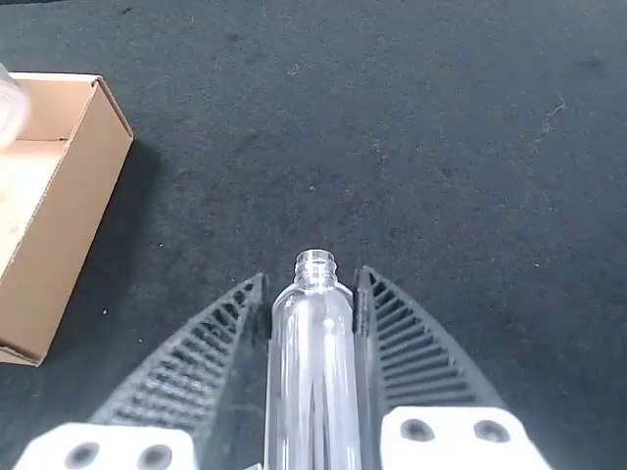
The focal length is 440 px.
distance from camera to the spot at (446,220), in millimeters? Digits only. 244
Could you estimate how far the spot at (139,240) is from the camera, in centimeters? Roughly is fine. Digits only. 26
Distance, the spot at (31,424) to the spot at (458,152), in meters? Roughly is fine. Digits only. 0.27
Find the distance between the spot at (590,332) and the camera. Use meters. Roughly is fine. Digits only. 0.20
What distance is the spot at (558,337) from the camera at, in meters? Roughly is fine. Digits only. 0.20
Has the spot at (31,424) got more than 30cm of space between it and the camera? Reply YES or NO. NO
